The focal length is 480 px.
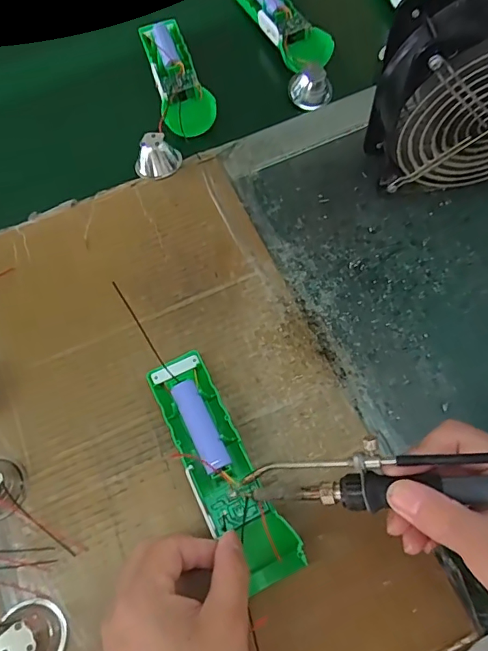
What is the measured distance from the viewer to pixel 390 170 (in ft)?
1.265

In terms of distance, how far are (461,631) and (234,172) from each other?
1.234 feet

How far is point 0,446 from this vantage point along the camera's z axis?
1.133 feet

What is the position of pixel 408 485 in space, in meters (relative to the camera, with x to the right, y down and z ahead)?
(0.083, 0.080, 0.241)

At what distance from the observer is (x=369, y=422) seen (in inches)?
13.66

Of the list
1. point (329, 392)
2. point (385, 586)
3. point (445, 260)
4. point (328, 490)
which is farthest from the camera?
point (445, 260)

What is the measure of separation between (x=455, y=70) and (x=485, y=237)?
14.6cm

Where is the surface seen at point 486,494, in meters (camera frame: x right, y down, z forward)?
(0.121, 0.085, 0.240)

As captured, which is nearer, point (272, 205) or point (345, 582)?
point (345, 582)

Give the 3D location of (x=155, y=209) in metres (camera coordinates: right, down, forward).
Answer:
(-0.076, -0.099, 0.411)

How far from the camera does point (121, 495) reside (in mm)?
332

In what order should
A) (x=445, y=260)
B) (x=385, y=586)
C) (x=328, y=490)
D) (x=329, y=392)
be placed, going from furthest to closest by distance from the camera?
(x=445, y=260) → (x=329, y=392) → (x=385, y=586) → (x=328, y=490)

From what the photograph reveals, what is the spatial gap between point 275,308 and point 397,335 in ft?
0.317

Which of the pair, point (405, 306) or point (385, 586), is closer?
point (385, 586)

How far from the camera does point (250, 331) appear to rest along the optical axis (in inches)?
14.61

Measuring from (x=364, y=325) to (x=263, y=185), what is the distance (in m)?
0.153

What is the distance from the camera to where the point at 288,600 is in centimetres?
30.8

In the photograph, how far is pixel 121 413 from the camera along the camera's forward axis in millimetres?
356

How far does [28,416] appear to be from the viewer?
14.02 inches

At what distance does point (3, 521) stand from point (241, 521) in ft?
0.537

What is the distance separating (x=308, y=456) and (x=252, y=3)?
431mm

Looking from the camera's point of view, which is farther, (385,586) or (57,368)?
(57,368)

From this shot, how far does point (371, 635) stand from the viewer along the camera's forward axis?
29.9 centimetres
